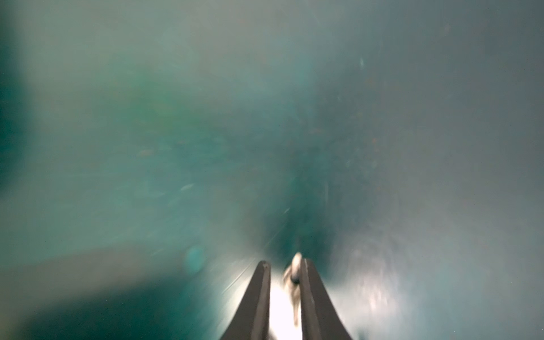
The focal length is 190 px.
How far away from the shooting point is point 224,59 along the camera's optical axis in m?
0.13

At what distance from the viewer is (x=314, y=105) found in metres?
0.12

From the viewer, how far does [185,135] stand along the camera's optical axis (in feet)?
0.43

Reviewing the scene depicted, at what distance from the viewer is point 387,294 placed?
0.366ft

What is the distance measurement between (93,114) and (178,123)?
0.07 m

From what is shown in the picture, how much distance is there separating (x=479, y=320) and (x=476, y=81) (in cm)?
12.8

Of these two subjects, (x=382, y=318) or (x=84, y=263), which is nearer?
(x=382, y=318)

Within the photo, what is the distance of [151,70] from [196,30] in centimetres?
4.2

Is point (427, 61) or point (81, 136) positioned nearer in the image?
point (427, 61)

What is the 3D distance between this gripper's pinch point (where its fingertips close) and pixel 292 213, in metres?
0.04

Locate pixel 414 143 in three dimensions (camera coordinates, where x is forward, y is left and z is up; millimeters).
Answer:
(115, -87, 14)

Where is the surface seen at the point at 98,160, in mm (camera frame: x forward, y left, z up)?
(138, 126, 5)

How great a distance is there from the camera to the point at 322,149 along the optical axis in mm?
120

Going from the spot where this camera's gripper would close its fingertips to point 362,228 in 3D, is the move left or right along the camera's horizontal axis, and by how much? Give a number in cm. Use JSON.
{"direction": "right", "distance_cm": 5.0}

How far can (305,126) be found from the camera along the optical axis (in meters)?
0.12

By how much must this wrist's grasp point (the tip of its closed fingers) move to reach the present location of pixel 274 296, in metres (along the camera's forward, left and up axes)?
(0.023, 0.003, -0.022)

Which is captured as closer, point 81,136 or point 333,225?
point 333,225

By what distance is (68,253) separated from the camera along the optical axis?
0.13 meters

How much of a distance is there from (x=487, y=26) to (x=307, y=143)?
128mm

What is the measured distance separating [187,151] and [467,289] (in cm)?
18.5

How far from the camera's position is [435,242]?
11.1 centimetres

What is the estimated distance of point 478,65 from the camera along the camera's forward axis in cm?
11.5

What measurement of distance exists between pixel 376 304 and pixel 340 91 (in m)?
0.12

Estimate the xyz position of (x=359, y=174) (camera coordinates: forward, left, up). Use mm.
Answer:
(117, -54, -3)

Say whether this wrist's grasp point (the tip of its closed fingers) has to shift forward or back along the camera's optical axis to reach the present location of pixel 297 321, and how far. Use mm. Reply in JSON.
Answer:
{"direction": "back", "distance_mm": 31}
